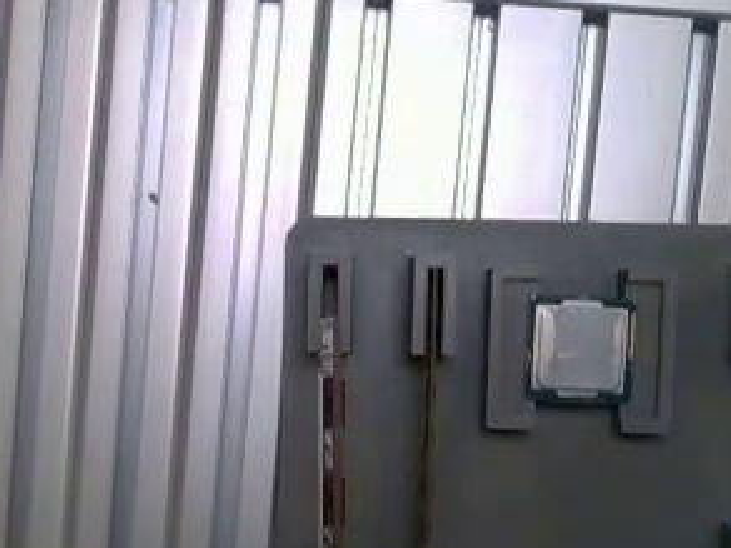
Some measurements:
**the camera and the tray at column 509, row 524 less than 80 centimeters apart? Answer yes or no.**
Yes.

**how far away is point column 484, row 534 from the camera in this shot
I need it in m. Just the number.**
0.358

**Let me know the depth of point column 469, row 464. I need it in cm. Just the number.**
35.9

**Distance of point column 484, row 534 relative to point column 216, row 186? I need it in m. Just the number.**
0.161

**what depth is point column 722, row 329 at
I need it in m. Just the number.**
0.366

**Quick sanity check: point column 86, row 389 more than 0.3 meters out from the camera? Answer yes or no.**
Yes.

